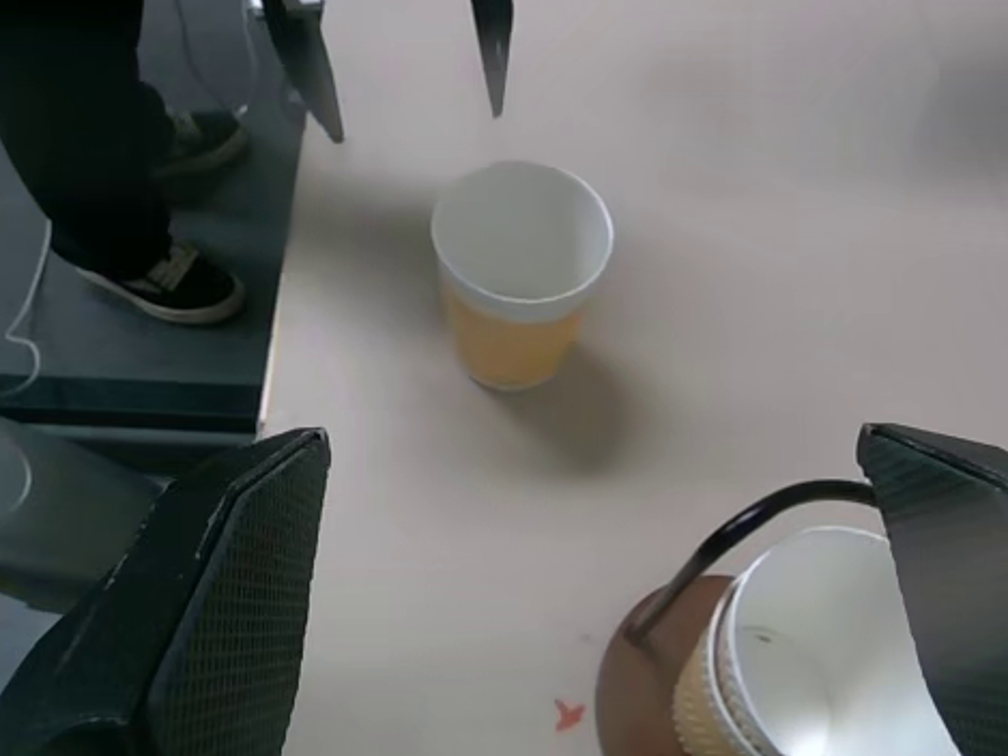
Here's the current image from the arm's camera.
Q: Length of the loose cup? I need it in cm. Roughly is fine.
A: 9
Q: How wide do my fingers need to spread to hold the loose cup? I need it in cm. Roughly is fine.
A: 6
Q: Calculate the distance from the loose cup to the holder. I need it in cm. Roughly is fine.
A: 20
